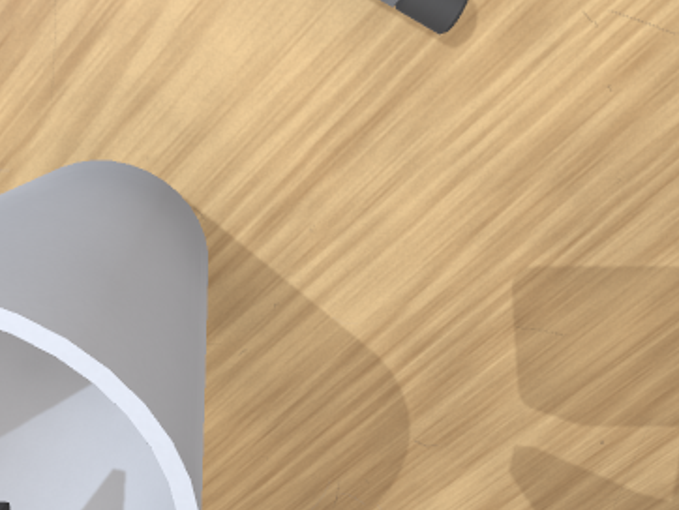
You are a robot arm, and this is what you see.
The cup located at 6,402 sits 14.8 cm from the camera.
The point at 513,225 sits 17.4 cm from the camera.
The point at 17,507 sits 13.1 cm from the camera.
